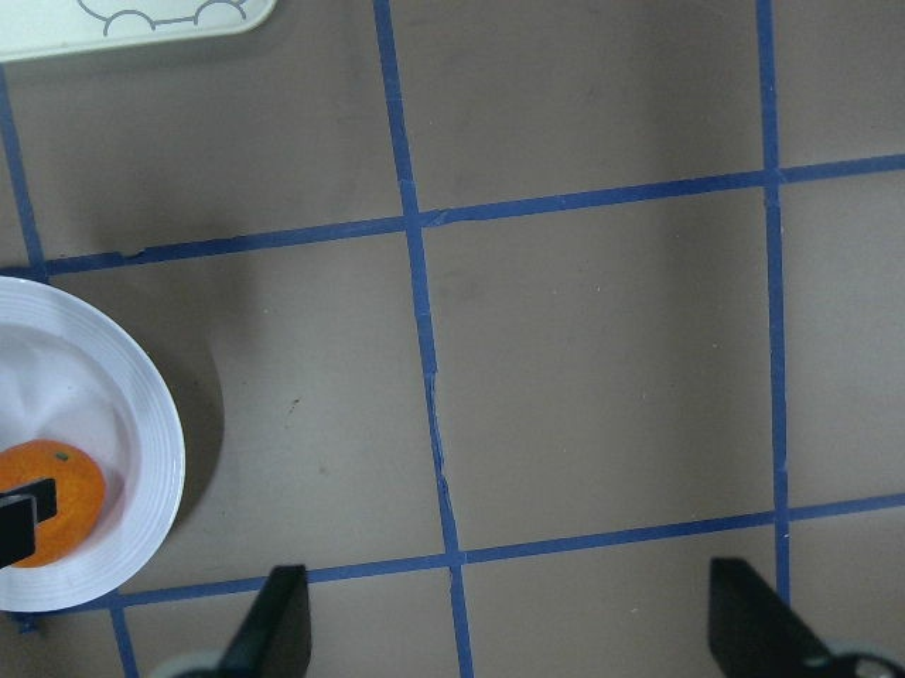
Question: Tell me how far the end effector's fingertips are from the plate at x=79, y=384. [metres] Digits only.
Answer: 0.382

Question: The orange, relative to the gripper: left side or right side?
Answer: left

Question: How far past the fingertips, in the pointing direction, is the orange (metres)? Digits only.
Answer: 0.235

